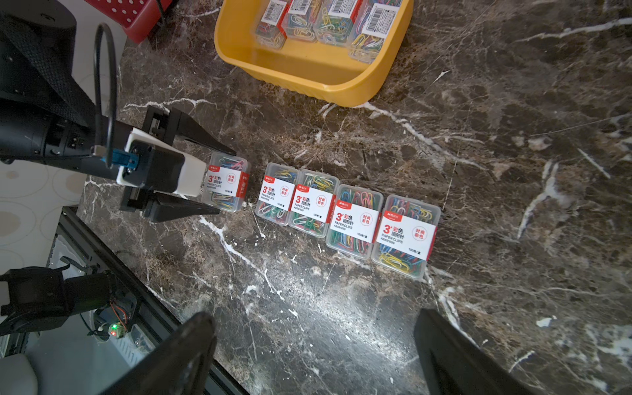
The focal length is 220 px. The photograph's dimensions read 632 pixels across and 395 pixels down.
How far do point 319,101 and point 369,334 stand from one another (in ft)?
0.91

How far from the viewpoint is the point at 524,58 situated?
214 mm

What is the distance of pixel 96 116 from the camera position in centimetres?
20.1

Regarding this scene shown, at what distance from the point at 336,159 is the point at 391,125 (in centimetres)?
7.5

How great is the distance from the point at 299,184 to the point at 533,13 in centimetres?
28.4

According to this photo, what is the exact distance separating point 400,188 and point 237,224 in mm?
239

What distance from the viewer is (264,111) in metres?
0.34

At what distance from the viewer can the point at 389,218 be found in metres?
0.23

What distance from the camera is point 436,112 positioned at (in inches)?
9.47

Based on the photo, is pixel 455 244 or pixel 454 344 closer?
pixel 454 344

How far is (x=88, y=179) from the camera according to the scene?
1.787 ft

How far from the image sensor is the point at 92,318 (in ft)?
1.53

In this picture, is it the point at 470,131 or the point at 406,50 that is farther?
the point at 406,50

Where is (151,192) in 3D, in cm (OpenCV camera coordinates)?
(-18.1, -0.4, 24.5)

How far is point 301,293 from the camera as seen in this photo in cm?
28.6

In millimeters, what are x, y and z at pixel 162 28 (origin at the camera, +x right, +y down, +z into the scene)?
(-328, -336, 472)

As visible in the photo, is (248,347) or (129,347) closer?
(248,347)
